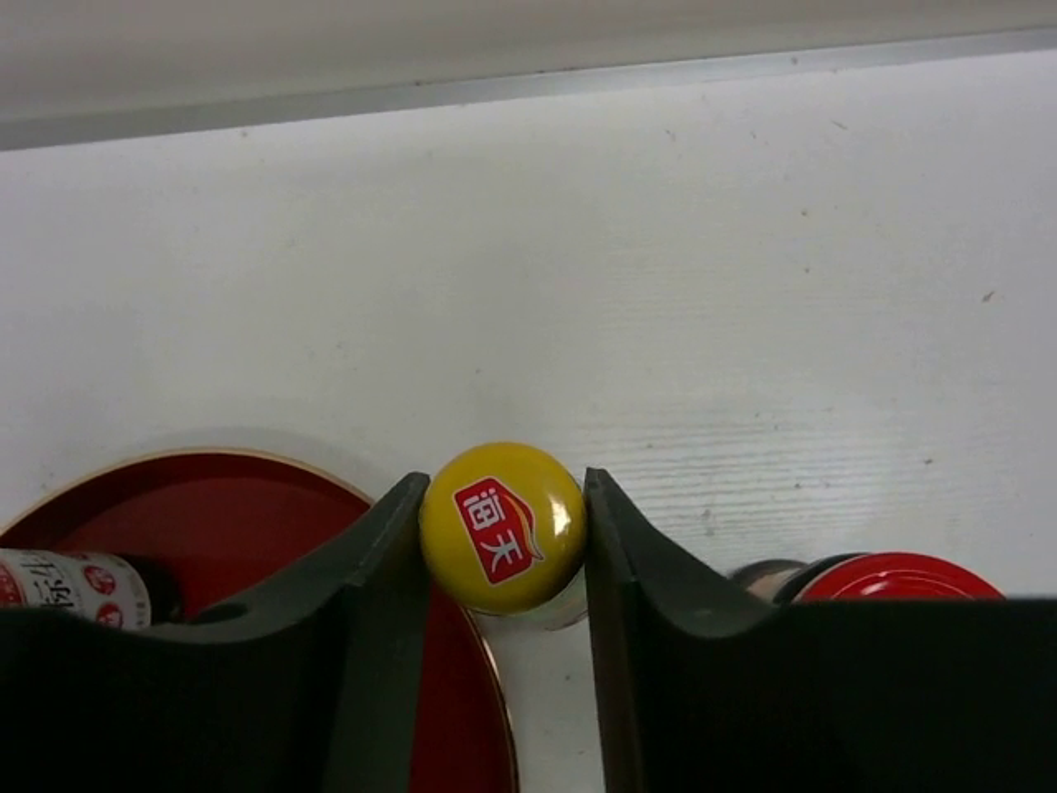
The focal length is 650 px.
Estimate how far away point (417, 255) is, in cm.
35.2
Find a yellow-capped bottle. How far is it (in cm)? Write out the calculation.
Pixel: (504, 521)
Endpoints: (502, 443), (502, 615)
Span in the image = 615 − 443 = 172 px
Actual span ≈ 3.3 cm
Depth = focal length × actual span / span in the image = 650 × 3.3 / 172 = 12.5 cm
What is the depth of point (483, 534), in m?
0.12
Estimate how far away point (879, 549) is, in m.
0.29
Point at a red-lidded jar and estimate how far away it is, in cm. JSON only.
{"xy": [849, 577], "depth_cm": 16.5}
